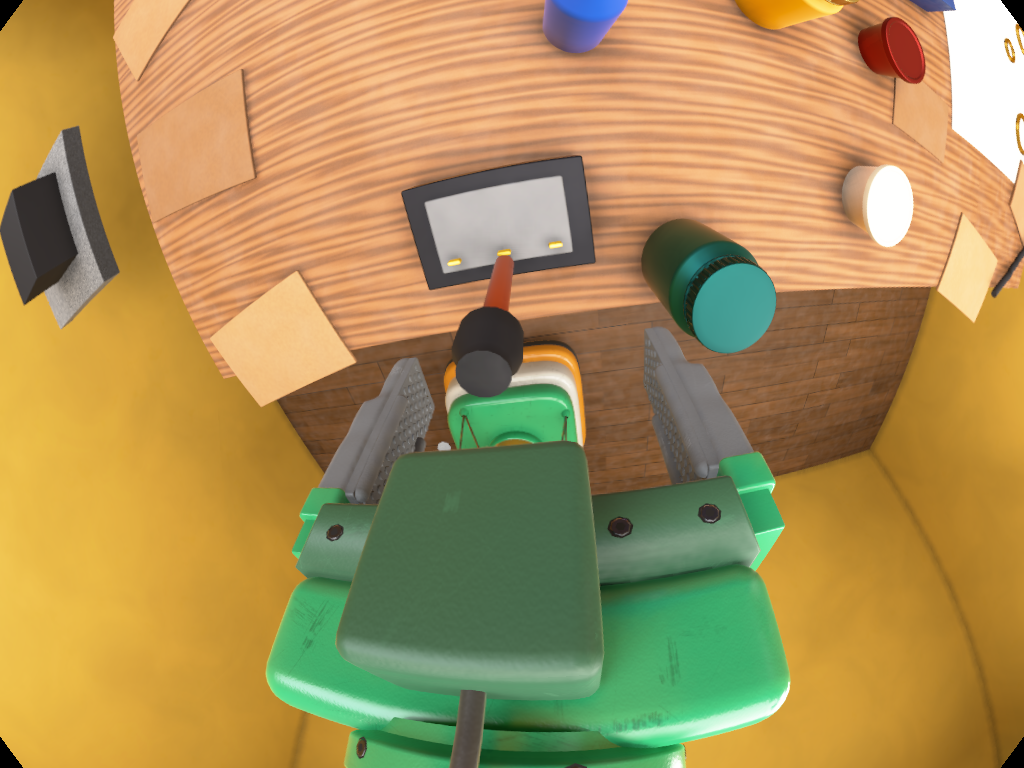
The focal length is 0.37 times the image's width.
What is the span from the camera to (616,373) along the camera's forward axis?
1.330 metres

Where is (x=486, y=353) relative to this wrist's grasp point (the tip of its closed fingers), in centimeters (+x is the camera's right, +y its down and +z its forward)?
(-2.0, -0.7, 0.4)

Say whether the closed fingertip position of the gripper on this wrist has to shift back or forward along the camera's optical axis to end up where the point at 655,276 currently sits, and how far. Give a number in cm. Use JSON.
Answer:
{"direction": "forward", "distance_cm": 15.9}

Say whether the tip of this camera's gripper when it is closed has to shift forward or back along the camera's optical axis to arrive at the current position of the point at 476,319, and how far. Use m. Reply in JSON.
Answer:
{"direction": "forward", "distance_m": 0.019}

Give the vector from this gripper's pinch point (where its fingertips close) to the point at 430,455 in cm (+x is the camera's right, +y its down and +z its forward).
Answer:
(-2.2, 1.7, -10.0)

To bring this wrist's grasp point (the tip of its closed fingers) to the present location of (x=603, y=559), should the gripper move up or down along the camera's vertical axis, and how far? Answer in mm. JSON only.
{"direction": "down", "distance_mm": 37}

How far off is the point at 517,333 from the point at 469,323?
0.078ft

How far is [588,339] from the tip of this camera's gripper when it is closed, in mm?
1135

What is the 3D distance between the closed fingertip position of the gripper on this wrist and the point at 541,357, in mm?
994

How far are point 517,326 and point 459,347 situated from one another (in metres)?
0.032

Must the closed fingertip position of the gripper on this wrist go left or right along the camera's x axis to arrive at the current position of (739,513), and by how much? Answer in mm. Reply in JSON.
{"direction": "right", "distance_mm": 35}

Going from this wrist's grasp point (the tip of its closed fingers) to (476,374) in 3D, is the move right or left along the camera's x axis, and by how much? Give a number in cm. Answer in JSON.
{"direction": "left", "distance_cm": 2.5}

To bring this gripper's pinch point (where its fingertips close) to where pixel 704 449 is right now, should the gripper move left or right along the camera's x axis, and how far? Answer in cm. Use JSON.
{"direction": "right", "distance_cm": 4.1}

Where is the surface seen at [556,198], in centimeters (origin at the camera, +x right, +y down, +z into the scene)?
(3.7, -15.6, 28.7)

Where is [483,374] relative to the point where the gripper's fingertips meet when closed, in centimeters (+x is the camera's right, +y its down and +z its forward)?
(-2.1, 0.2, 1.1)

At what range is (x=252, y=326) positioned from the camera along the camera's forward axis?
419 mm

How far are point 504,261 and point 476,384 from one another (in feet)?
0.486

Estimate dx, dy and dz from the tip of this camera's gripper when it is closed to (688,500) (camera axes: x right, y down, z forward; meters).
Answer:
(0.026, 0.029, -0.093)

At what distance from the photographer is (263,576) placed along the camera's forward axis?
1168 millimetres

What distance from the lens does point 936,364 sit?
97.5cm
